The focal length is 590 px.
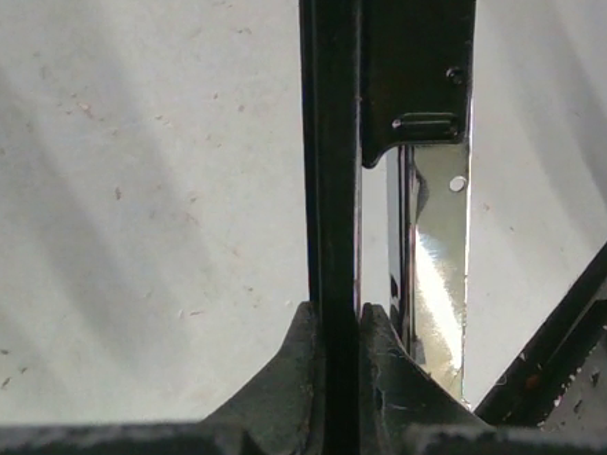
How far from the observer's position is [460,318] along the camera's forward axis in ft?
0.42

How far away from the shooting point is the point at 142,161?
0.671 feet

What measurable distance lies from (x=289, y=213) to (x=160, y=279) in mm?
58

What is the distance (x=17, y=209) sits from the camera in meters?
0.18

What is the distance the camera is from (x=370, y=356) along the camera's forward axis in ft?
0.34

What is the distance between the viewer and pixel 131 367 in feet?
0.62

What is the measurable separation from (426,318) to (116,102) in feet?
0.43

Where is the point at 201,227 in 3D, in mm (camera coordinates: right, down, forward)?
(-35, 0, 211)

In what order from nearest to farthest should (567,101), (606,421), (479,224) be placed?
1. (479,224)
2. (606,421)
3. (567,101)

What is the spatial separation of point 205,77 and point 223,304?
8.4 cm

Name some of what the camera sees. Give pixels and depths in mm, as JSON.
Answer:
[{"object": "stapler", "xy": [331, 162], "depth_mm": 104}, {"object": "black plate", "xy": [419, 39], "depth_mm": 105}, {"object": "silvery rail", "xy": [437, 265], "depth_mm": 123}]

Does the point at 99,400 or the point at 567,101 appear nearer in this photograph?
the point at 99,400

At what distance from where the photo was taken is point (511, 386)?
0.954 ft

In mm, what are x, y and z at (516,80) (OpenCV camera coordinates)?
(124, -85, 336)

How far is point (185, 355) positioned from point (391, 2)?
137mm

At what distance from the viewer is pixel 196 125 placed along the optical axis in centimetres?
21.8

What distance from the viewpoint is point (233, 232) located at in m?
0.22

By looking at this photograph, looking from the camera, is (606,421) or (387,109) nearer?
(387,109)
